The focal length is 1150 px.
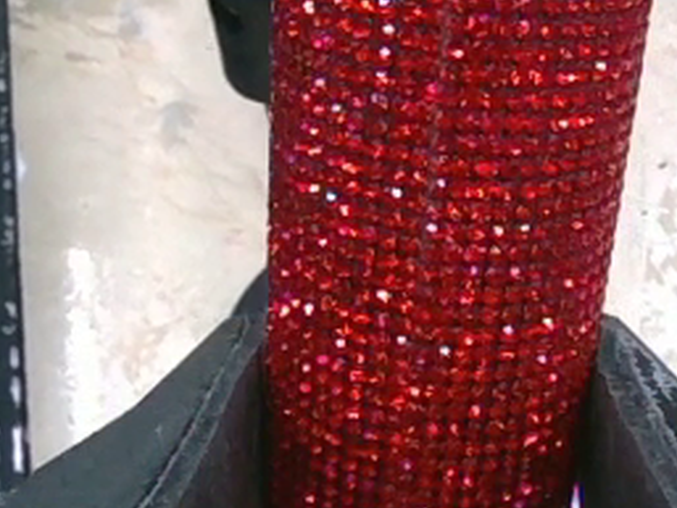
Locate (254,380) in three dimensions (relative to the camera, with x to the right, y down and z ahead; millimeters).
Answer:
(-9, 13, 123)

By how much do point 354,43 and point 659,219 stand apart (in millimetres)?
370

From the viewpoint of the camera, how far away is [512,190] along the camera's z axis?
0.103 m

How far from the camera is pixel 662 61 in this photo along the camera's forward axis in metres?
0.480

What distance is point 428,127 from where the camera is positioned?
10.1 centimetres

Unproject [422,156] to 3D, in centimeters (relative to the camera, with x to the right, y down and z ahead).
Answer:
(0.8, -0.9, 10.2)

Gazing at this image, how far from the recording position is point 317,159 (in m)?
0.108

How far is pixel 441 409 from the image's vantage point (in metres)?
0.111

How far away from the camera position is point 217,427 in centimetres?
10.2

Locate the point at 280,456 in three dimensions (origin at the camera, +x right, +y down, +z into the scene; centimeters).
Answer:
(-0.6, 2.1, 12.0)

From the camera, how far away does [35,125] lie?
0.507 metres

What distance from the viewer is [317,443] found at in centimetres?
11.4

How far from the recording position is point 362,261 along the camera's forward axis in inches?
4.27
